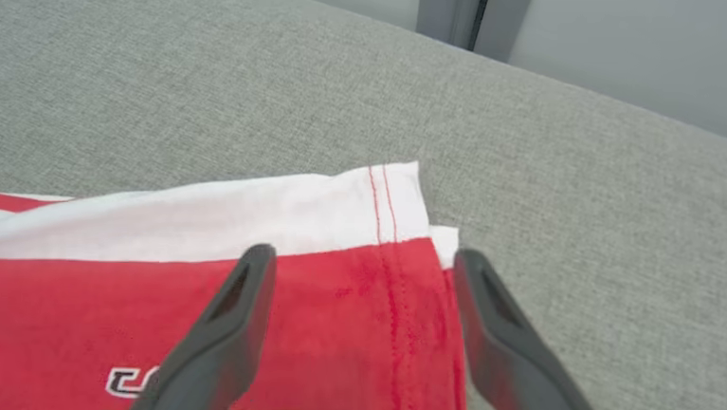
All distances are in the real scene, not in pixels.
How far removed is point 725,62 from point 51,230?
0.53 meters

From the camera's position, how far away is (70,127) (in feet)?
0.61

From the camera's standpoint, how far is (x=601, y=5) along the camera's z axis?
428mm

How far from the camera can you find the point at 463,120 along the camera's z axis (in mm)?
199

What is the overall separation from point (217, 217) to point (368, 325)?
6.5 cm

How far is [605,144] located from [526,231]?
63 millimetres

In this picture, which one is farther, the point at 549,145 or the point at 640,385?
the point at 549,145

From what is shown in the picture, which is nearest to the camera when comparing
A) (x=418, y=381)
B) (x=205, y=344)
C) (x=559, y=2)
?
(x=205, y=344)

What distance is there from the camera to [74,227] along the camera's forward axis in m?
0.16

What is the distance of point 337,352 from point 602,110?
163 millimetres

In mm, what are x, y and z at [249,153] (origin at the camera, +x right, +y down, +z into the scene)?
(-44, -20, 182)

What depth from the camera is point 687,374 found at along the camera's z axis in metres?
0.14

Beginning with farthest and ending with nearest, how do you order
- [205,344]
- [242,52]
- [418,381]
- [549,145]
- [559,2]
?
[559,2]
[242,52]
[549,145]
[418,381]
[205,344]

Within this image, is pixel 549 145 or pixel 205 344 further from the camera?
pixel 549 145

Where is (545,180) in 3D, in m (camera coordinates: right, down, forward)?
(0.072, -0.010, 0.183)

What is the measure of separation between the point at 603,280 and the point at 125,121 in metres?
0.19

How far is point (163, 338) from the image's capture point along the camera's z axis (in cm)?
13.8

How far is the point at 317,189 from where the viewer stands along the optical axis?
17.1 cm

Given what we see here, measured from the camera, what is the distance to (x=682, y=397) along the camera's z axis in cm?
13.9

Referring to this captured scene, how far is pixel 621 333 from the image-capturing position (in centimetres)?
15.0

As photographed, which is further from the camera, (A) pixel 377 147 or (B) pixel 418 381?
(A) pixel 377 147

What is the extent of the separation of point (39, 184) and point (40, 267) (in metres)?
0.04

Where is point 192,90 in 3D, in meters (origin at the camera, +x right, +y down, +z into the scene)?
(-0.072, -0.049, 0.201)
